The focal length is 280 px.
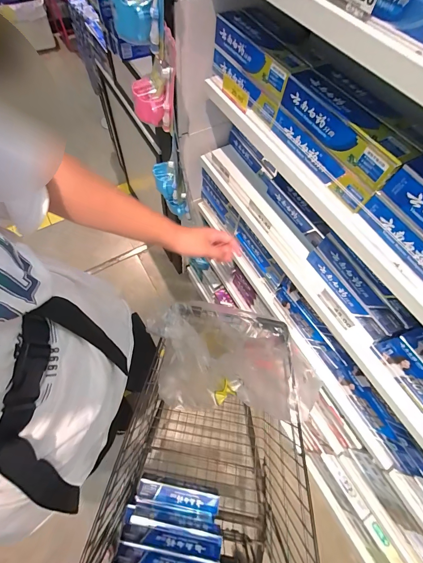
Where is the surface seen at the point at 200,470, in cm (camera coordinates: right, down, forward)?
(-3.4, 53.2, 89.7)

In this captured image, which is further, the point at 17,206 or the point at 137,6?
the point at 137,6

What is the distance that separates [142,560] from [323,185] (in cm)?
80.3

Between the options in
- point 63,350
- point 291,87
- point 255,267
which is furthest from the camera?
point 255,267

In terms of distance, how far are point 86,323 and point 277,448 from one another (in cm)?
76.1

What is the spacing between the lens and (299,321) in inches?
32.16

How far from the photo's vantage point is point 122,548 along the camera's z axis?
2.121ft

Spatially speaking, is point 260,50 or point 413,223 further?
point 260,50

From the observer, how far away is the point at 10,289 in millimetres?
256

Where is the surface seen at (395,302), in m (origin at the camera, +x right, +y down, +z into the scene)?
(0.319, 0.029, 0.517)

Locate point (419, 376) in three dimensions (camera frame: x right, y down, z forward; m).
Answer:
(0.364, 0.159, 0.540)

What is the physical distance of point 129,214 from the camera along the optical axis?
47.1cm

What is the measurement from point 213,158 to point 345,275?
1.501ft

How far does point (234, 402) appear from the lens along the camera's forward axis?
944 millimetres

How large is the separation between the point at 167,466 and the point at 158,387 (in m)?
0.263

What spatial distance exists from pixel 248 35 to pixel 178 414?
97.5 centimetres

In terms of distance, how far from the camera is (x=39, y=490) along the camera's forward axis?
1.143 feet

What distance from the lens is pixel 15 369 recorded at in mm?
284

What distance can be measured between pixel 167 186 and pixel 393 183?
548 millimetres

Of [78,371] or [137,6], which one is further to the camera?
[137,6]

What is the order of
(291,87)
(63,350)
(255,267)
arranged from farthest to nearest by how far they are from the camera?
(255,267) > (291,87) > (63,350)

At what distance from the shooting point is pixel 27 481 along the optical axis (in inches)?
12.80

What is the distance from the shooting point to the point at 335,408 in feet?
2.807
